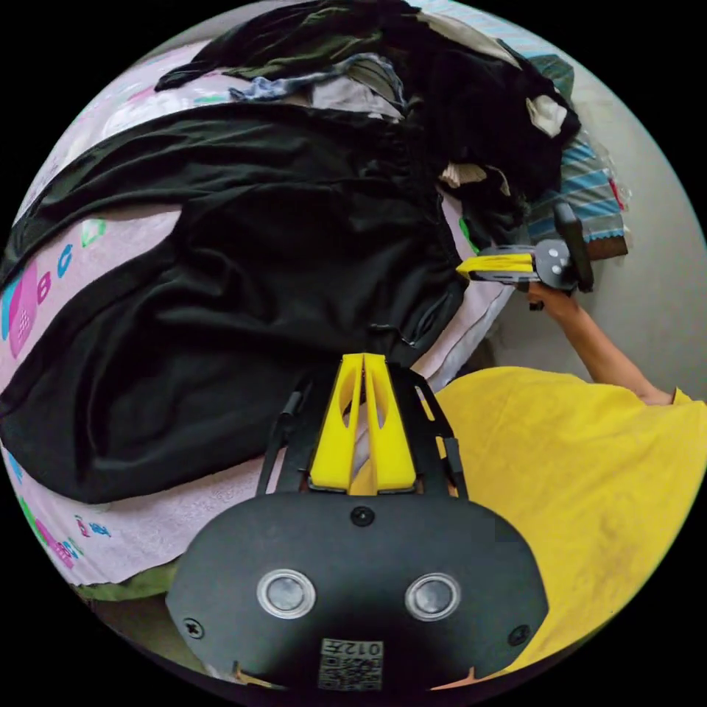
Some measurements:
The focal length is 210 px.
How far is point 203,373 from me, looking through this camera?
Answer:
18.3 centimetres
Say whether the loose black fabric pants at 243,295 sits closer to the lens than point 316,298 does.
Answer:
yes
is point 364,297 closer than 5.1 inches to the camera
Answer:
no
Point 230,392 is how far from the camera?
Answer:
19.7 centimetres
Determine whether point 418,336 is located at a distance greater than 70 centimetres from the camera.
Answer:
no
